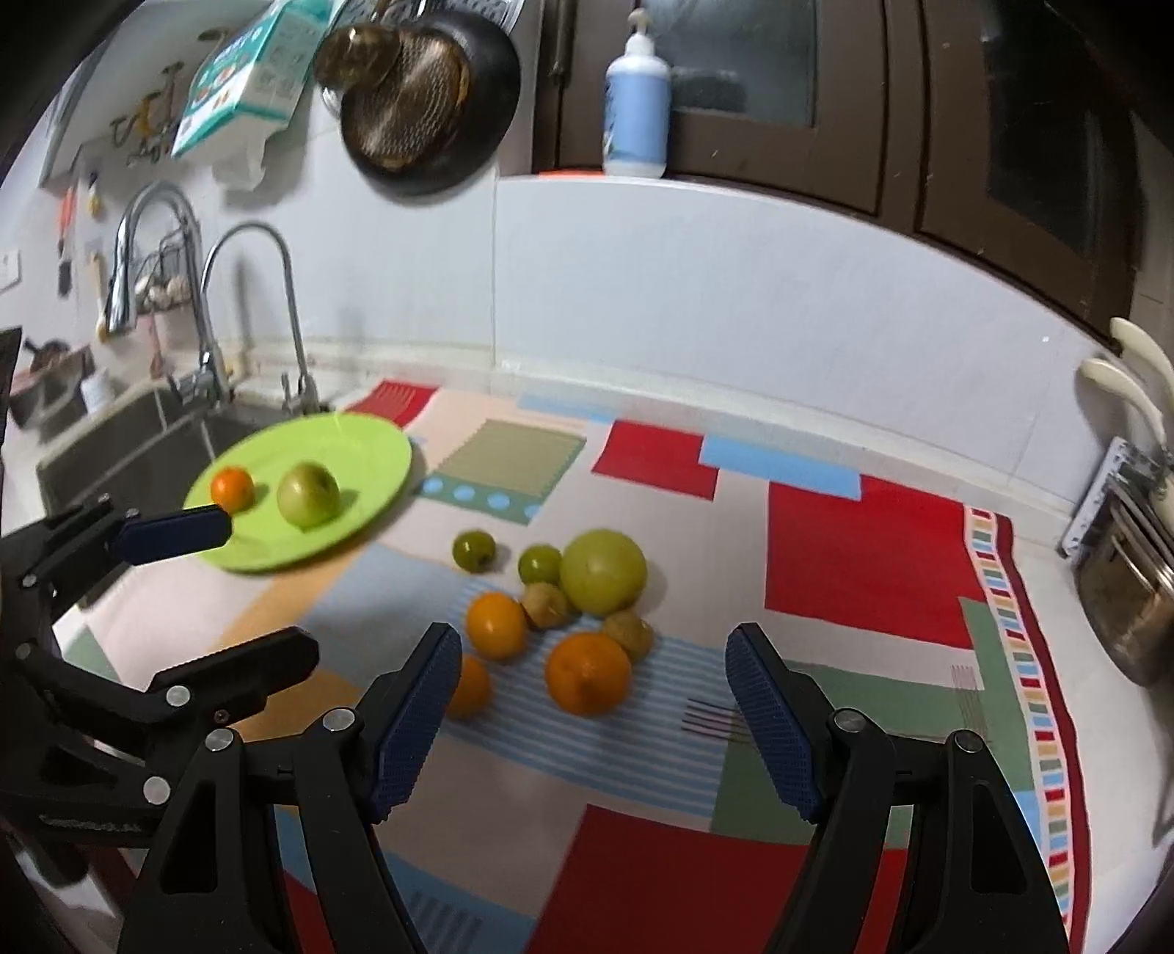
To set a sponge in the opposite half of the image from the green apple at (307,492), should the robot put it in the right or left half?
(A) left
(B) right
B
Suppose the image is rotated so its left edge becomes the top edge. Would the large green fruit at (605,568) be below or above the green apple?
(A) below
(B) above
A
